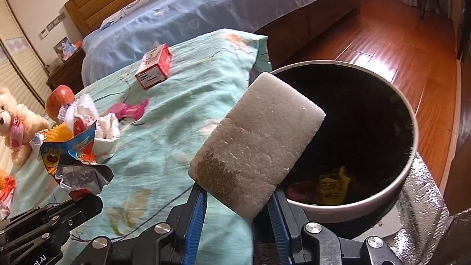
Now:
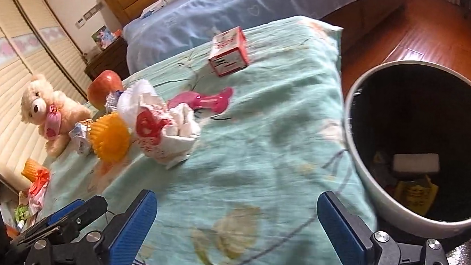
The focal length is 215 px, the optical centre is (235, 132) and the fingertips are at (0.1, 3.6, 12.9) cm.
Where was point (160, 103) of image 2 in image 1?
[90, 113]
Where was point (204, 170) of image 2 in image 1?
[121, 164]
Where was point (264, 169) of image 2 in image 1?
[158, 161]
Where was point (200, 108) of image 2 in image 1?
[125, 116]
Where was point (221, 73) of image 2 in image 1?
[146, 86]
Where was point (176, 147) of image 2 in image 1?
[101, 147]
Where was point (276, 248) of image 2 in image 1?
[154, 217]
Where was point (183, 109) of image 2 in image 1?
[111, 117]
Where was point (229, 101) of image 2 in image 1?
[145, 109]
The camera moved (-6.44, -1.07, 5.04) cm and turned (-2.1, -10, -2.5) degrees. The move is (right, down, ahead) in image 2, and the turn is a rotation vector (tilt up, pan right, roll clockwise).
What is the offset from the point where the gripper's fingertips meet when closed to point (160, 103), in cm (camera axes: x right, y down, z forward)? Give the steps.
In image 1: (90, 113)
Lens distortion: too large to triangulate
Depth: about 19.4 cm
Right of the camera: about -7.1 cm
Down from the camera: about -2.8 cm
From the fingertips = (right, down, depth) - fingertips = (-7.1, -2.8, 19.4) - (0.1, 3.6, 12.9) = (-7.2, -6.4, 6.5) cm
Between the fingers? no
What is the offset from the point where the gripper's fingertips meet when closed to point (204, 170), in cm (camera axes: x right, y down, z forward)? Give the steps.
In image 1: (121, 164)
Lens distortion: too large to triangulate
Depth: about 19.1 cm
Right of the camera = (x - centre x) * depth / focal length = (204 - 235) * 19.1 / 215 = -2.8 cm
Down from the camera = (y - centre y) * depth / focal length = (170 - 132) * 19.1 / 215 = 3.4 cm
From the fingertips = (right, down, depth) - fingertips = (-2.8, 3.4, 19.1) - (0.1, 3.6, 12.9) = (-2.9, -0.2, 6.2) cm
Between the fingers? no
